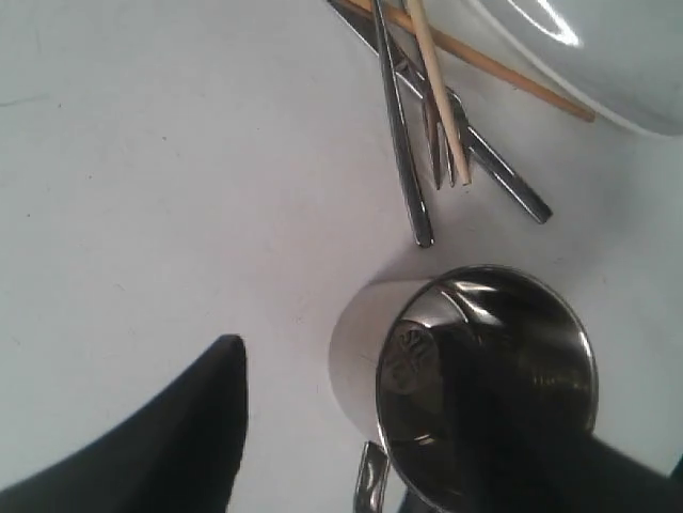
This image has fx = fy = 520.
The camera sees the point at column 243, row 160 at a depth of 241 mm.
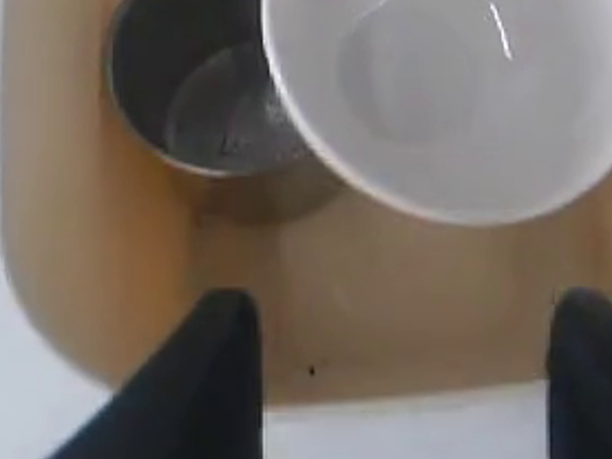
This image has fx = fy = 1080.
The camera sees the steel mug located at column 202, row 71 at a depth of 414 mm.
